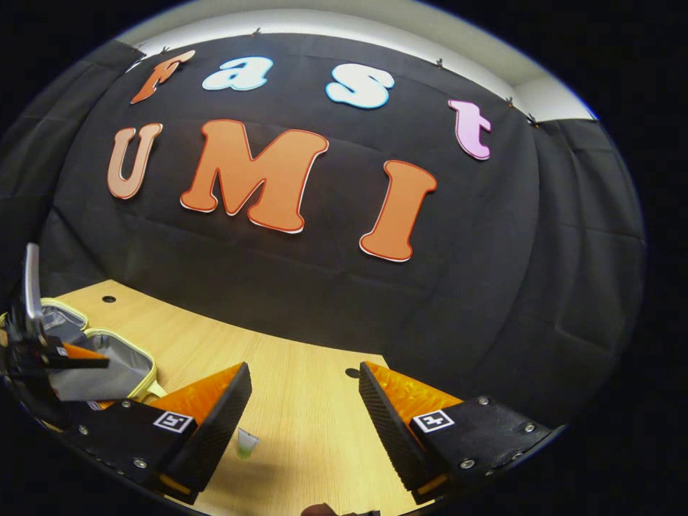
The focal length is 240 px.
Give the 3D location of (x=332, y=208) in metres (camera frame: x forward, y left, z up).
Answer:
(0.568, 0.025, 0.141)

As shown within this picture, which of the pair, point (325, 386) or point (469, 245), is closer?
point (325, 386)

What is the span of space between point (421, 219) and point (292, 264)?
38.0cm

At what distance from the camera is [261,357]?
0.531m

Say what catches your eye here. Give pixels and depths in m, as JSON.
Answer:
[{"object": "suitcase", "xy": [130, 365], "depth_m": 0.266}]

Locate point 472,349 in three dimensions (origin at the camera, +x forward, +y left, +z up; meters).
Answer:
(0.741, -0.531, -0.395)

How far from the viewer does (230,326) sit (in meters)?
0.624

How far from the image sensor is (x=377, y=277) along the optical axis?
24.69 inches

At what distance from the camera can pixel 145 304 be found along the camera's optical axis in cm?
52.5

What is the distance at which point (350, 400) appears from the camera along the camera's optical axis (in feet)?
1.512

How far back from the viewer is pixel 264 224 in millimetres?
555

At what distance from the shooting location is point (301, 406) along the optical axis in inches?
15.66

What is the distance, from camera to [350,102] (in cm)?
50.6

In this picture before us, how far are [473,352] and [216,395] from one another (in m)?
0.960

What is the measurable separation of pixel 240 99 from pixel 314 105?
22.1 centimetres

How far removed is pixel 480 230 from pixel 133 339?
3.449 feet

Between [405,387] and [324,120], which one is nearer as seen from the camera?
[405,387]
